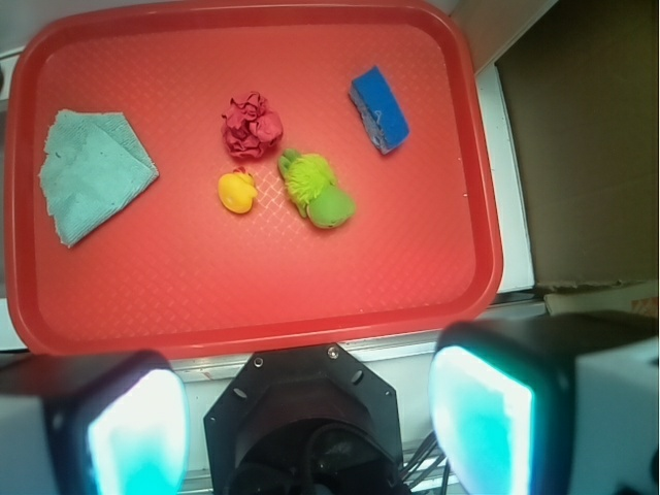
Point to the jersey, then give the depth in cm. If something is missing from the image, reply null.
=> null
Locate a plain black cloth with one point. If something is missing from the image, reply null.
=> null
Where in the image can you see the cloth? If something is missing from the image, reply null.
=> [92, 171]
